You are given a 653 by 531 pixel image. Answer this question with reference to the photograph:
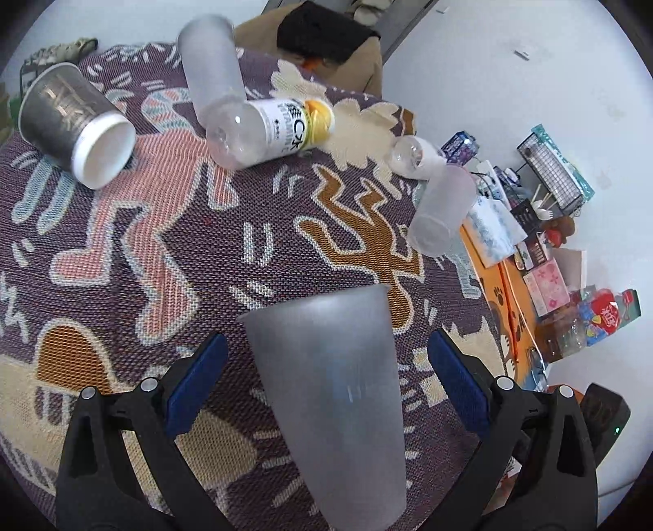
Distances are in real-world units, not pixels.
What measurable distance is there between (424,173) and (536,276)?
1.583 ft

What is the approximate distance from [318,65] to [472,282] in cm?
82.8

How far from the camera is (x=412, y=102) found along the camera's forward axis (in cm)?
116.3

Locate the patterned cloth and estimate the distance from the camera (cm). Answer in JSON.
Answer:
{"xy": [203, 253], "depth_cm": 16.7}

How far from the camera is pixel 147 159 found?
17.2cm

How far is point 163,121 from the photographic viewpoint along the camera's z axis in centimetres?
19.8

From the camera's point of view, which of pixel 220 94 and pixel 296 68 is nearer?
pixel 220 94

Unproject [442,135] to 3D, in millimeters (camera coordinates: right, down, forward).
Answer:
(565, -618, 1024)

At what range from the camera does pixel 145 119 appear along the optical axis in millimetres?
187

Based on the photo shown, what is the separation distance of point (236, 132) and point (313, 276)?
13.7 centimetres

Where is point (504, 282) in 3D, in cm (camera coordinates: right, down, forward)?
(37.2, 4.2, 43.0)

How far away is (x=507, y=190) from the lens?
62.6 centimetres

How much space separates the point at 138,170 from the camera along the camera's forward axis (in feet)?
0.535

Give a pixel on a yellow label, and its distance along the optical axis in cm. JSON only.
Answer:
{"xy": [269, 130], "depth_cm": 18.6}

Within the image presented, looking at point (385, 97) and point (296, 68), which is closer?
point (296, 68)

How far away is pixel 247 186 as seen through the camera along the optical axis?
0.707 ft

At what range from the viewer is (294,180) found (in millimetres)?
246

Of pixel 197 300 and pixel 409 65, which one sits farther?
pixel 409 65

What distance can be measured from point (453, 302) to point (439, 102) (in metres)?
1.206

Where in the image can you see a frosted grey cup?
(330,392)
